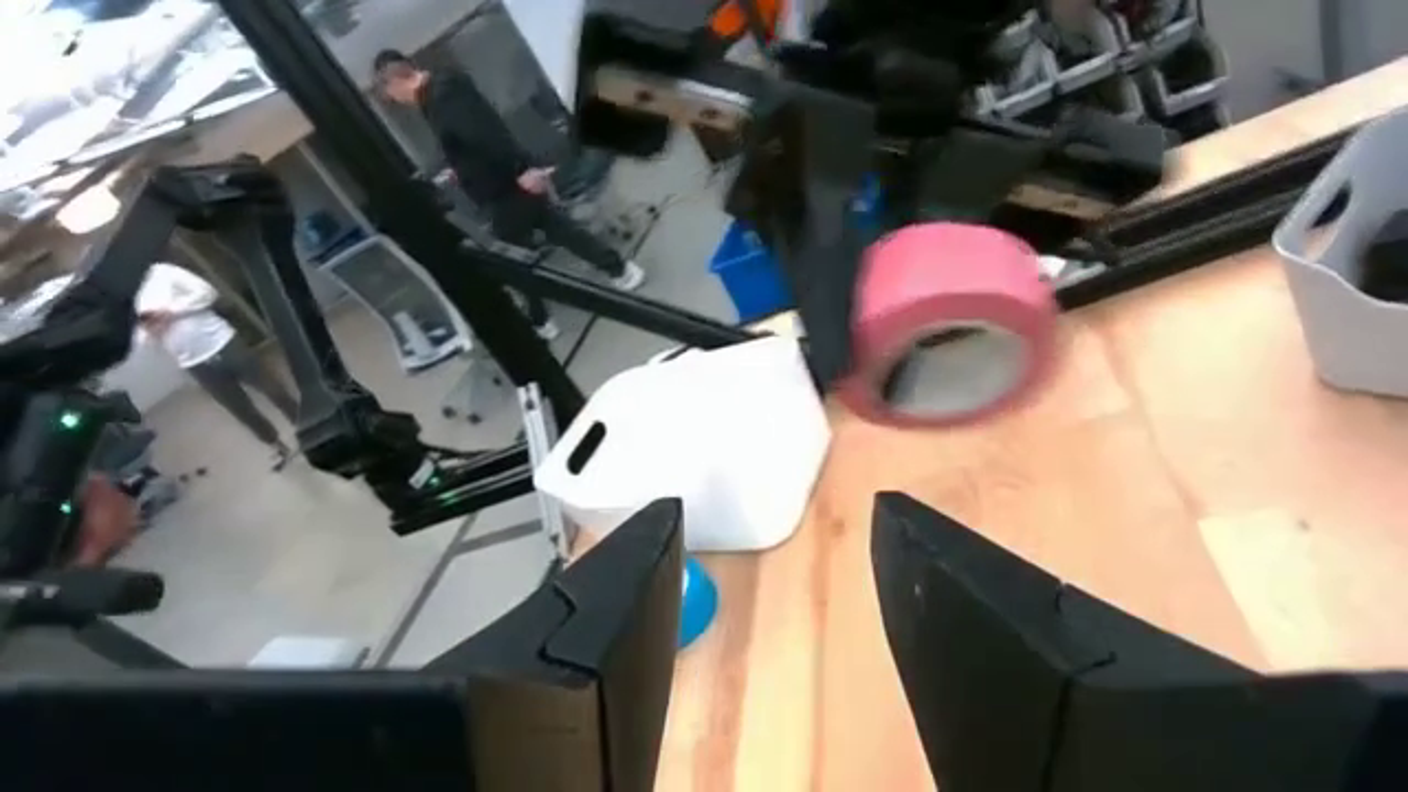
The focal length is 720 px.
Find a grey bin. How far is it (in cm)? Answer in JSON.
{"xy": [1351, 322], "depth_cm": 32.0}
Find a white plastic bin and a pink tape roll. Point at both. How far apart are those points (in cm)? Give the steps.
White plastic bin: at (687, 427), depth ~ 57.2 cm
Pink tape roll: at (955, 306), depth ~ 17.7 cm
Difference across the image ~ 8.9 cm
Depth difference = 57.2 - 17.7 = 39.5 cm
Distance = sqrt(difference across the image**2 + depth difference**2) = sqrt(8.9**2 + 39.5**2) = 40.5 cm
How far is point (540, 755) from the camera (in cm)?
4.4
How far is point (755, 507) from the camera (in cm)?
45.6
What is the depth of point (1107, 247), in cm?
50.5
